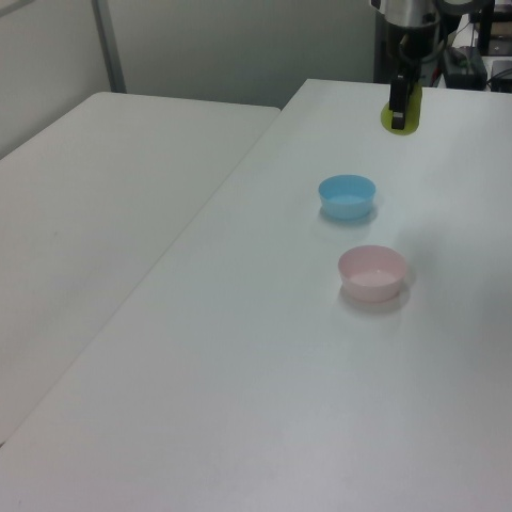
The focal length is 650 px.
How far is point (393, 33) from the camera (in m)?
1.027
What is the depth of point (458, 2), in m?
0.865
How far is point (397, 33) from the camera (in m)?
1.020
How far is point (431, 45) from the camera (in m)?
1.040
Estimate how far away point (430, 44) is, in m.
1.033
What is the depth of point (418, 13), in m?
0.984
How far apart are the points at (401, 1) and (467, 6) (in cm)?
13.8
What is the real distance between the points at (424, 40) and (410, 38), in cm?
2.2
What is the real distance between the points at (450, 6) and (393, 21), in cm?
14.5
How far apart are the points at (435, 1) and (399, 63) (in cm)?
16.4
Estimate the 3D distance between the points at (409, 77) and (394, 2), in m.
0.121
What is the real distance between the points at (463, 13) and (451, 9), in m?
0.018
